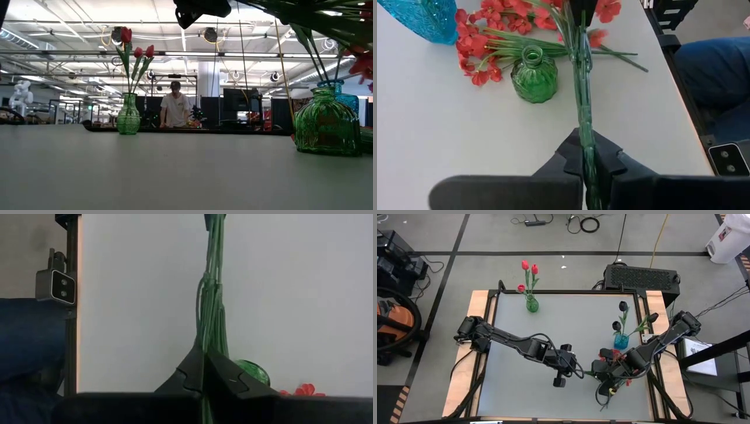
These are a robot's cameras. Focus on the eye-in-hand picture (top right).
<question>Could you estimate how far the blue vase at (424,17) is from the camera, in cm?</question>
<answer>The blue vase at (424,17) sits about 25.4 cm away.</answer>
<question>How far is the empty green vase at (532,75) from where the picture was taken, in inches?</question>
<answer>9.6 in or so.</answer>
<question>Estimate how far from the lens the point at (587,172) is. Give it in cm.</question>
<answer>That's 8.6 cm.</answer>
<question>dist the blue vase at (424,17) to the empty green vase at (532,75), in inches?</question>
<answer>I'd say 6.7 in.</answer>
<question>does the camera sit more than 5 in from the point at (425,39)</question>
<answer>yes</answer>
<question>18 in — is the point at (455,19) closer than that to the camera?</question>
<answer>yes</answer>
